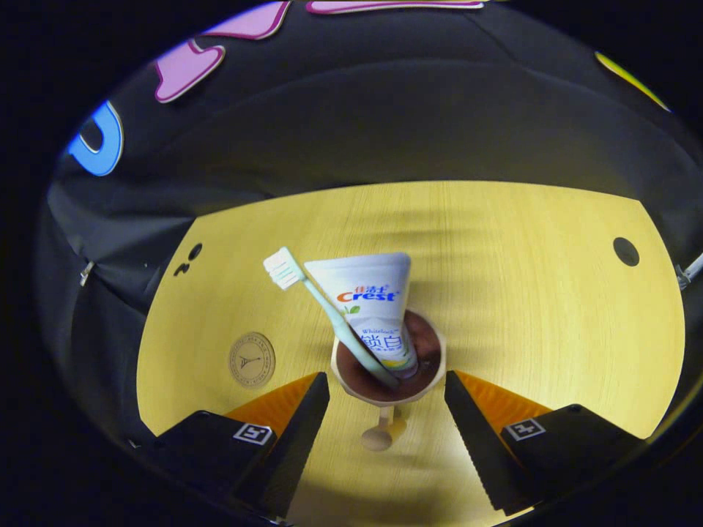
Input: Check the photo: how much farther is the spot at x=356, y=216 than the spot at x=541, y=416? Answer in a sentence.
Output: I'd say 12.0in.
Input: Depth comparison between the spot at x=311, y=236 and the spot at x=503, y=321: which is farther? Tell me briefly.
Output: Looks like the spot at x=311, y=236.
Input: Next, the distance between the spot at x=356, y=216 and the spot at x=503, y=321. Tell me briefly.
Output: Around 10.3in, point to point.
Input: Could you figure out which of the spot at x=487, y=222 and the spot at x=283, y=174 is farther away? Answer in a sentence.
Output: The spot at x=283, y=174 is more distant.
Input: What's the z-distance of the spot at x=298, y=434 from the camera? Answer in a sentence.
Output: That's 2.9in.
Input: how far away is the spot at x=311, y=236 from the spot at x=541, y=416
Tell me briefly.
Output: Close to 14.3in.
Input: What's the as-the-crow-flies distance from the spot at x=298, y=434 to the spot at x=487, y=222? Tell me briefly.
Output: Around 12.3in.
